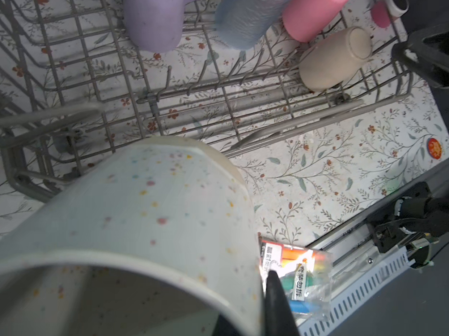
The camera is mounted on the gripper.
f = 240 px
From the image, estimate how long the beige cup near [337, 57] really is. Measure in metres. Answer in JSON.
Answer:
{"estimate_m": 0.123}
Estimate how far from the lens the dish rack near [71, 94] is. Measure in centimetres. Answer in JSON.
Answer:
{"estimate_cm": 33.8}
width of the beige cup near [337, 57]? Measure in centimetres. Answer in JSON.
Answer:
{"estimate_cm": 7.2}
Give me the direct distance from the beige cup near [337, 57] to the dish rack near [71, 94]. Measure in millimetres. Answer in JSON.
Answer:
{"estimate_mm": 389}
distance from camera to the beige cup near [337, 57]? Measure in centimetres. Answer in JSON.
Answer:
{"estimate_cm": 37.7}
